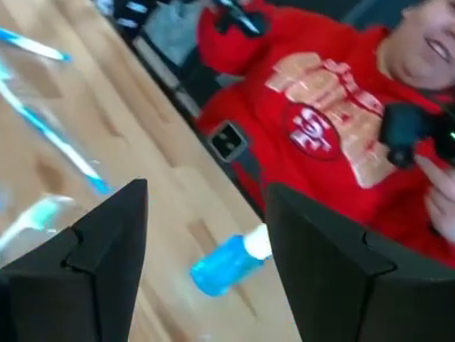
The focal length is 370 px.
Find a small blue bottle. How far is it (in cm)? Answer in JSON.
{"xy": [237, 257], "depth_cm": 32.2}
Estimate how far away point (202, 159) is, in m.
0.505
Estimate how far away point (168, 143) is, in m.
0.484
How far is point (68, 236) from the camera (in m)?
0.072
